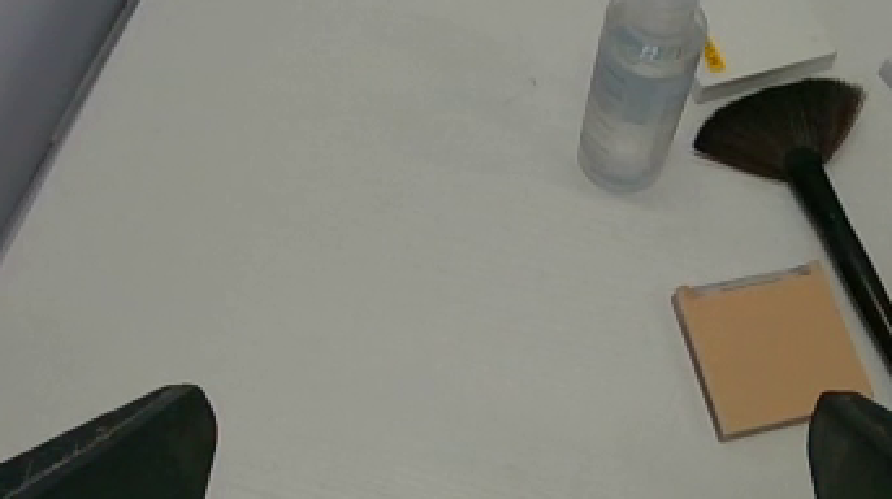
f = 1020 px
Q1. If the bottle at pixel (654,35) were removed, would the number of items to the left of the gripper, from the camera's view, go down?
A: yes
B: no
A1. B

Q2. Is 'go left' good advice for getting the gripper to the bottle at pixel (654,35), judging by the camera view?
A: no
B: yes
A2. A

